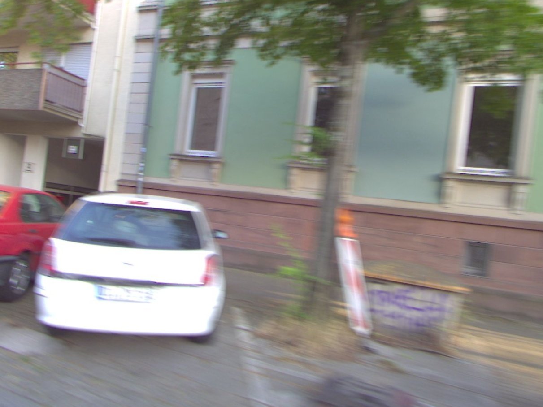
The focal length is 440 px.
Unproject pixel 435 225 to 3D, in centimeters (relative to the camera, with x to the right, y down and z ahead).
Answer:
(331, 44, 902)

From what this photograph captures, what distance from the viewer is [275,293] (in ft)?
26.4

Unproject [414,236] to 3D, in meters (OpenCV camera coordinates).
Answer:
(2.95, 0.67, 9.14)

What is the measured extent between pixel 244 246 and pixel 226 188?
149 centimetres

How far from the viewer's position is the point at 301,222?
33.2 ft

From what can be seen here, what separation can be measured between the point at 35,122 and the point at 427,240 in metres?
11.9

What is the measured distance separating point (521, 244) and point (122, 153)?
9.89 metres

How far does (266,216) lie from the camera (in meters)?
10.5

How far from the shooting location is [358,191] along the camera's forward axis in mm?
9743

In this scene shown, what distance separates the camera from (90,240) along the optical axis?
377 centimetres

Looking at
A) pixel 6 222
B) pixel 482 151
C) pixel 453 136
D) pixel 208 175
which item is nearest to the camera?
pixel 6 222

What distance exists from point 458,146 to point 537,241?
2.26m

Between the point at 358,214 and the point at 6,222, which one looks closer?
the point at 6,222

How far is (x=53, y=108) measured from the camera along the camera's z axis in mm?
11960

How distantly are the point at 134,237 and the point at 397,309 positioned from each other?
3.36 meters

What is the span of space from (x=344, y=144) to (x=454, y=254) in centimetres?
469

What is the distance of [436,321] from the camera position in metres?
5.47

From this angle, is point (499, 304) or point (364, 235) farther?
point (364, 235)

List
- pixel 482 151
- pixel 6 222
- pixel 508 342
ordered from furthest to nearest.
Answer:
pixel 482 151
pixel 508 342
pixel 6 222

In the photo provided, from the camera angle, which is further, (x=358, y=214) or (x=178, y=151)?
(x=178, y=151)

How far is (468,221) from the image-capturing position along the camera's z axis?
8.74 meters

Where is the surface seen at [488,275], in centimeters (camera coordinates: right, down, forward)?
(419, 135, 857)

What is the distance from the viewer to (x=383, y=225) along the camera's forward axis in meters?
9.39
